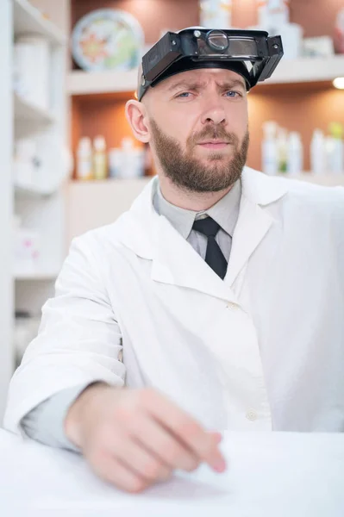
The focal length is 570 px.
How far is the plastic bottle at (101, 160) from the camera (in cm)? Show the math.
Edge pixels: (99, 135), (101, 180)
Physical span ≈ 28.0 cm
Apparent span = √((101 − 99)² + (180 − 135)²) = 45 px
Depth = focal length × physical span / apparent span = 570 × 28.0 / 45 = 354.7 cm
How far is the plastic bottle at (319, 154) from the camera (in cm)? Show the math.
Edge pixels: (317, 128), (318, 174)
Physical span ≈ 26.7 cm
Apparent span = √((318 − 317)² + (174 − 128)²) = 46 px
Depth = focal length × physical span / apparent span = 570 × 26.7 / 46 = 330.8 cm
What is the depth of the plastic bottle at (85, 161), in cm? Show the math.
Edge pixels: (84, 136), (84, 180)
Physical span ≈ 27.7 cm
Apparent span = 180 − 136 = 44 px
Depth = focal length × physical span / apparent span = 570 × 27.7 / 44 = 358.8 cm
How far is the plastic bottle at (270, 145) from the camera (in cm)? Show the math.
Edge pixels: (269, 121), (269, 175)
Physical span ≈ 31.6 cm
Apparent span = 175 − 121 = 54 px
Depth = focal length × physical span / apparent span = 570 × 31.6 / 54 = 333.6 cm
